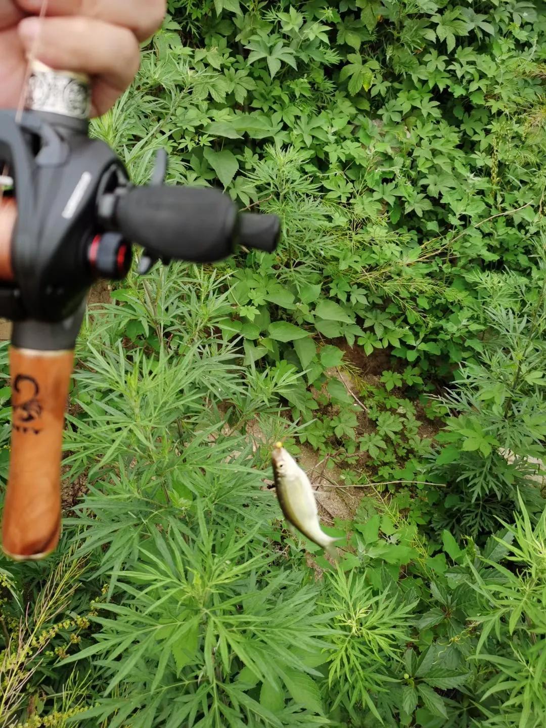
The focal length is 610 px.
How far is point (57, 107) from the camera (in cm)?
25.9
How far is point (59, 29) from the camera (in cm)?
26.8
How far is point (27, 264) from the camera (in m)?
0.233
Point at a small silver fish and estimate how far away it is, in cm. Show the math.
Pixel: (299, 499)
Endpoints: (276, 443), (334, 557)
Apparent size = √((334 - 276)² + (557 - 443)²) = 128 px
Real size ≈ 7.7 cm
Depth = focal length · real size / apparent size = 610 · 7.7 / 128 = 36.7 cm
